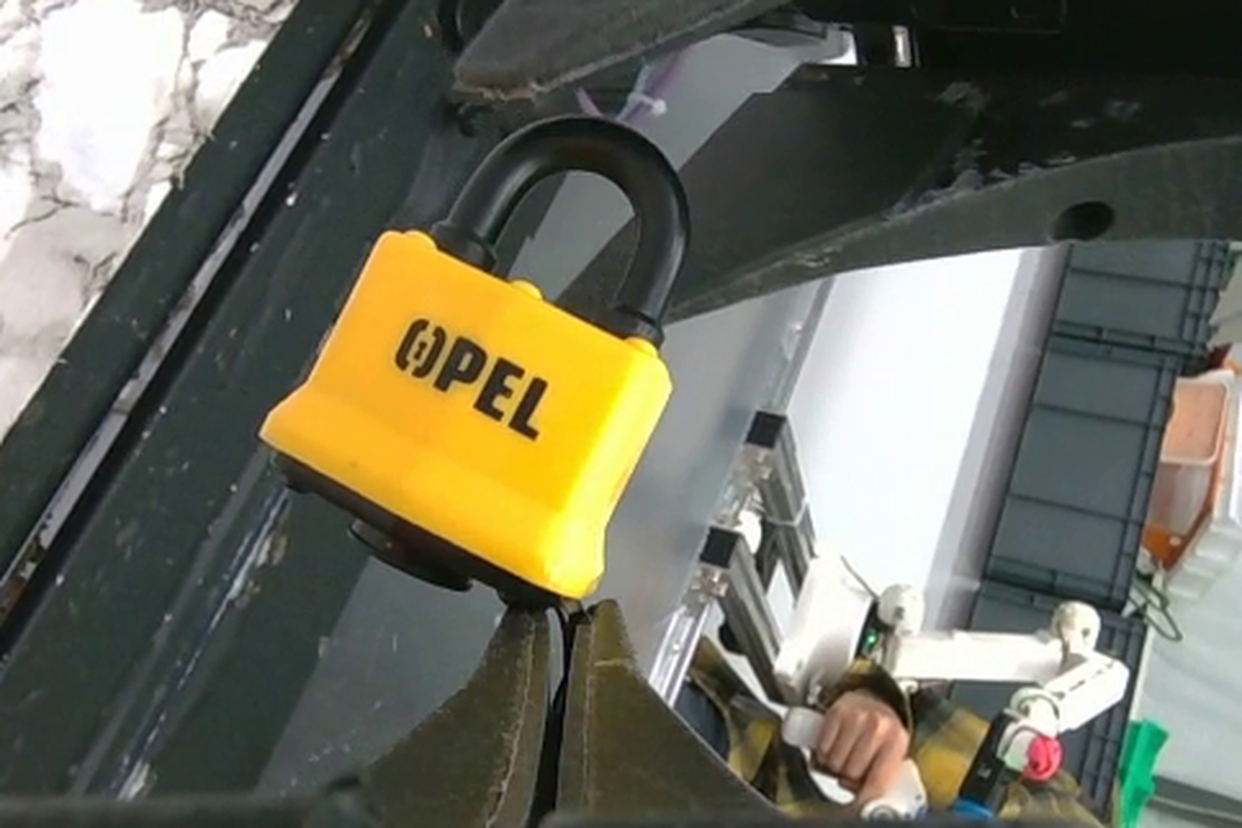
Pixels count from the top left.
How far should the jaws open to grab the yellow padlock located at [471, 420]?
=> about 44 millimeters
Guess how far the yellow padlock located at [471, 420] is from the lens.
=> about 130 millimeters
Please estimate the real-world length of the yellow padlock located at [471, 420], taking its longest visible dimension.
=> about 66 millimeters
